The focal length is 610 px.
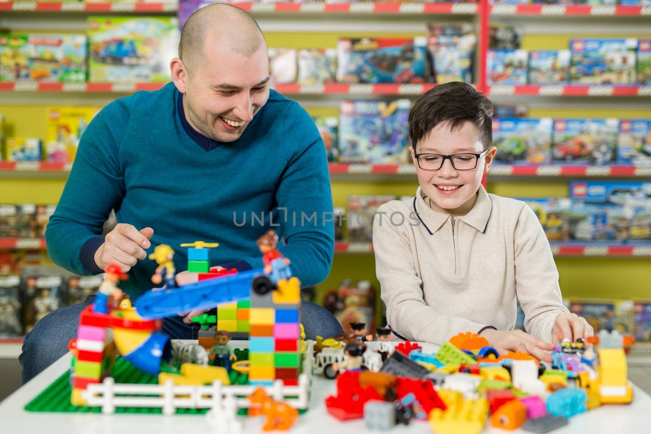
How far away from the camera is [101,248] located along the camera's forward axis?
50.2 inches

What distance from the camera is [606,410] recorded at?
2.71 feet

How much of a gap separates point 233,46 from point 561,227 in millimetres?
2079

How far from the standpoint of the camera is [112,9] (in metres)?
2.77

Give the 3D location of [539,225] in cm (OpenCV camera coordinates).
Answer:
(52, 2, 147)

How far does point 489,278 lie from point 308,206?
0.49m

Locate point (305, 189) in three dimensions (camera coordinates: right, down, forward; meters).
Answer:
(-0.05, -0.07, 1.60)

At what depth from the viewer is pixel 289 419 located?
748mm

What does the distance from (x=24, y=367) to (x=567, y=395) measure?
1.12 metres

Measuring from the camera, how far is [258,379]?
836 millimetres

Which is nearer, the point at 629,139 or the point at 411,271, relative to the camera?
the point at 411,271

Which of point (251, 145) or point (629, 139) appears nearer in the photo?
point (251, 145)

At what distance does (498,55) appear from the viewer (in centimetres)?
279

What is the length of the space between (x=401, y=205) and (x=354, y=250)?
1.25 meters

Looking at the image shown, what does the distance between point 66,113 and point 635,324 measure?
2.89 m

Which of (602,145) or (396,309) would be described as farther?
(602,145)

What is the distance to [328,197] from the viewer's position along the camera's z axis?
163cm

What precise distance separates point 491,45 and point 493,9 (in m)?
0.18

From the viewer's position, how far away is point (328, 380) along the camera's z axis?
94 cm

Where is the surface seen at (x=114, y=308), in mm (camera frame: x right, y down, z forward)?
(-335, 145, 963)

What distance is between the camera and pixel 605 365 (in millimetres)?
842
